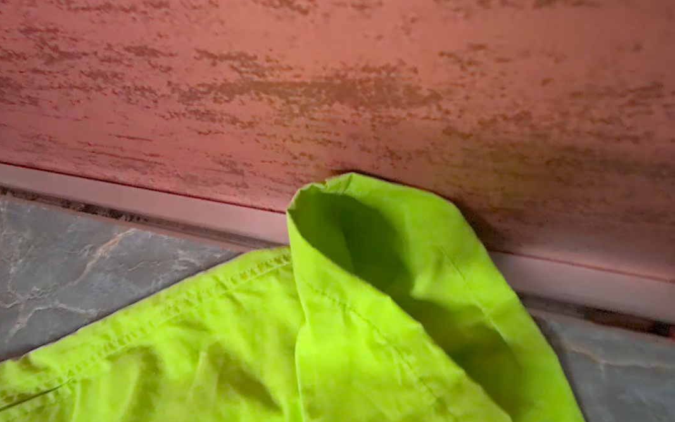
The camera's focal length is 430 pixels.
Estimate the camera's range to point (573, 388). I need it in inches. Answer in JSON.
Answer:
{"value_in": 8.3}
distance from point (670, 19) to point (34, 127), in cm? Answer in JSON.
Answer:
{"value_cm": 37.1}
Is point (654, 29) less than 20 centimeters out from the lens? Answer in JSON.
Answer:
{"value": true}
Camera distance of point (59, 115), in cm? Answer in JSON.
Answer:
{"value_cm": 28.0}
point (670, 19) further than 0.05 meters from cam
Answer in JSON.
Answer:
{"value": true}
